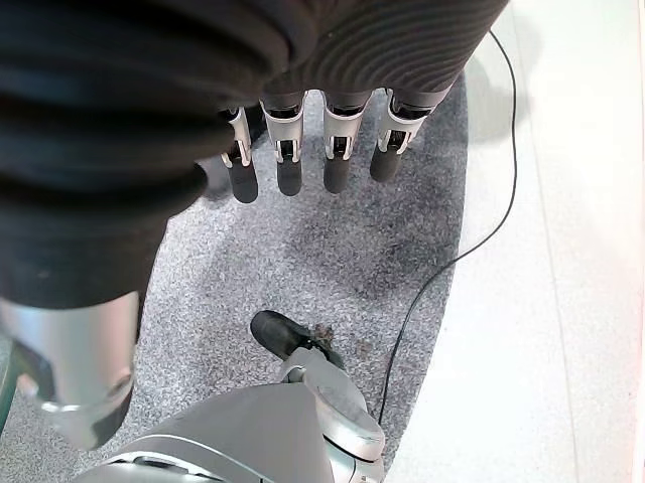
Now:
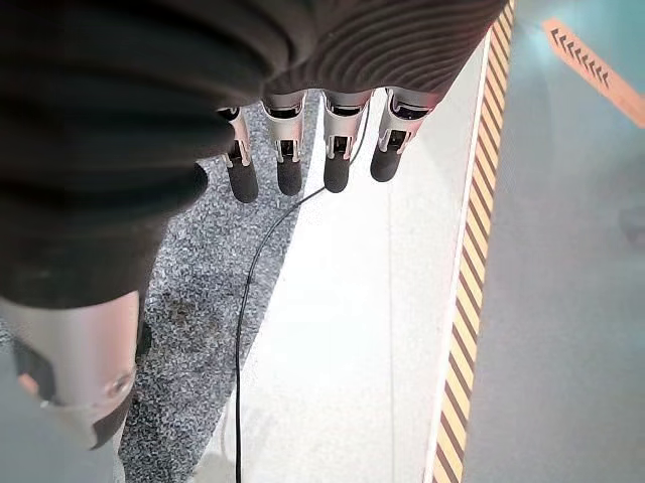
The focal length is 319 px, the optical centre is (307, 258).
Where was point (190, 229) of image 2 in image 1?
[367, 284]
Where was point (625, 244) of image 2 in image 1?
out of view
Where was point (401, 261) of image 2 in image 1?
[572, 314]
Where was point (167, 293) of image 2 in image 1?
[351, 335]
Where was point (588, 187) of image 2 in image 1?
out of view
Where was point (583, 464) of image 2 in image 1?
out of view
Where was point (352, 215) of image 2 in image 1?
[509, 269]
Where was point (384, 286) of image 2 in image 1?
[555, 340]
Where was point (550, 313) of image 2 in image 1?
out of view
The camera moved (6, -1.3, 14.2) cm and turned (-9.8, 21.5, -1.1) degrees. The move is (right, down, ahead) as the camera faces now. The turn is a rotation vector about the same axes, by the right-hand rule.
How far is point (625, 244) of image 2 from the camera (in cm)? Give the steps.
Same point in image 1: out of view, so can't triangulate
Estimated depth ≈ 108.4 cm
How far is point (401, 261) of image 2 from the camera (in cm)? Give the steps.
Same point in image 1: (572, 314)
Lens distortion: small
With the camera's turn undone = (572, 314) rotated by (9.8, -21.5, 1.1) degrees = (409, 256)
Shift in x = 409 - 401 = 8 px, too small to triangulate
Estimated depth ≈ 74.0 cm
